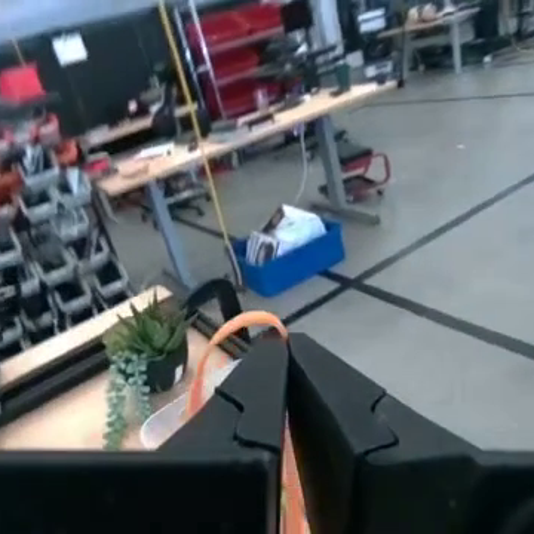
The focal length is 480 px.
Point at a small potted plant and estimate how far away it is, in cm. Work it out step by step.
Location: (146, 341)
Endpoints: (111, 372), (185, 371)
Apparent size = sqrt((185 - 111)^2 + (372 - 371)^2) = 74 px
Physical size ≈ 8.8 cm
Depth = focal length * physical size / apparent size = 480 * 8.8 / 74 = 57.1 cm
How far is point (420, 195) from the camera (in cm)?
306.0
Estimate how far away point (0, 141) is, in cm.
199.9
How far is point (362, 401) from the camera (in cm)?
7.1
